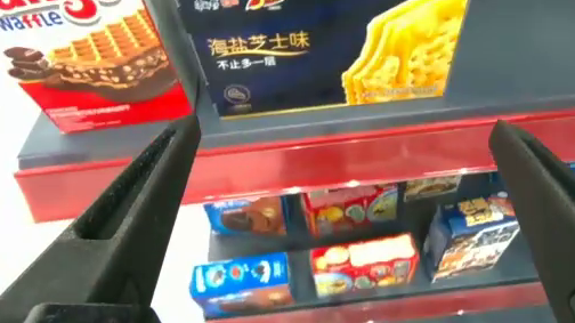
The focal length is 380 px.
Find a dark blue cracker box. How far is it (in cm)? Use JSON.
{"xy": [290, 5], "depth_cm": 18.6}
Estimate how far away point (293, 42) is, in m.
0.202
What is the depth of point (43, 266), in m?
0.071
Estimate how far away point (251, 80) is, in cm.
21.9
